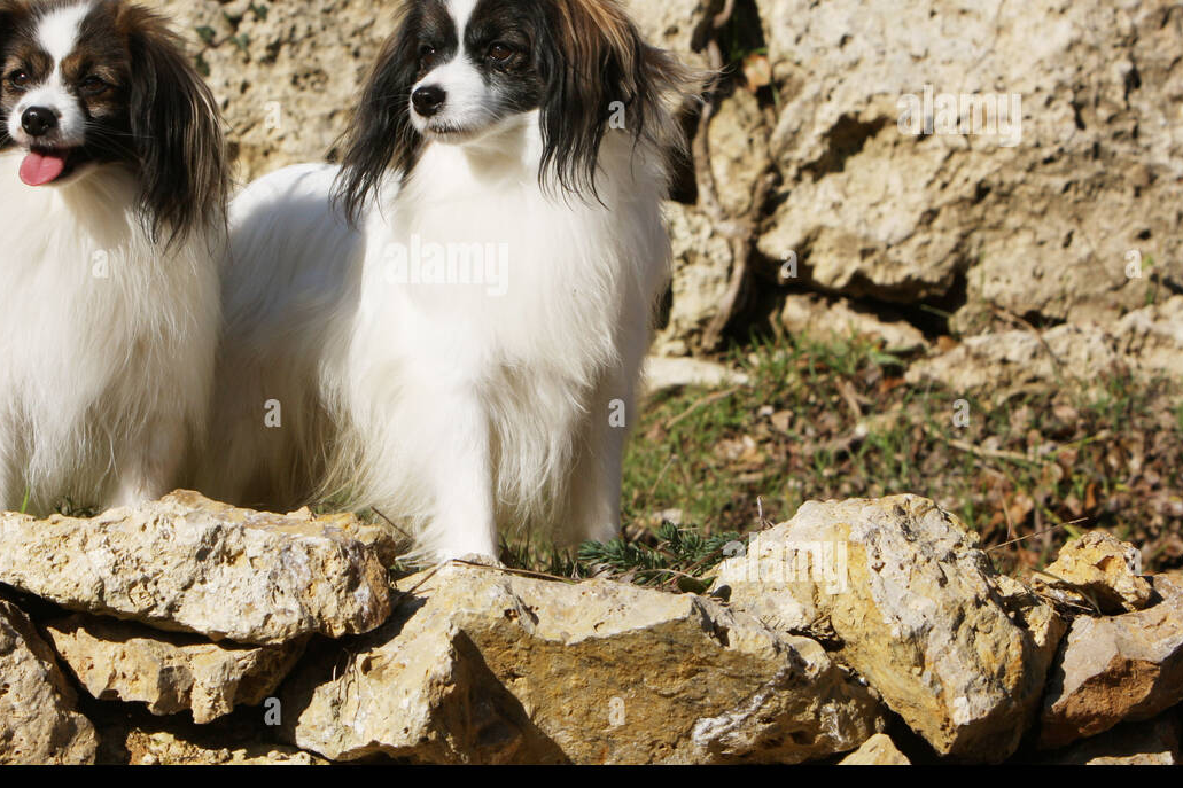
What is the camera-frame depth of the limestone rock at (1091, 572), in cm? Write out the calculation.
Opposite edges: (1047, 566), (1150, 603)
Real size across the line of sight ≈ 29.4 cm
Size in the image = √((1150 − 1047)² + (603 − 566)²) = 109 px
Focal length ≈ 1530 px
Distance from the camera = focal length × real size ÷ size in the image = 1530 × 29.4 ÷ 109 = 412.7 cm
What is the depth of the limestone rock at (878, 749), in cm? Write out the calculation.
Opposite edges: (838, 762), (910, 762)
Real size across the line of sight ≈ 17.2 cm
Size in the image = 910 − 838 = 72 px
Distance from the camera = focal length × real size ÷ size in the image = 1530 × 17.2 ÷ 72 = 365.5 cm
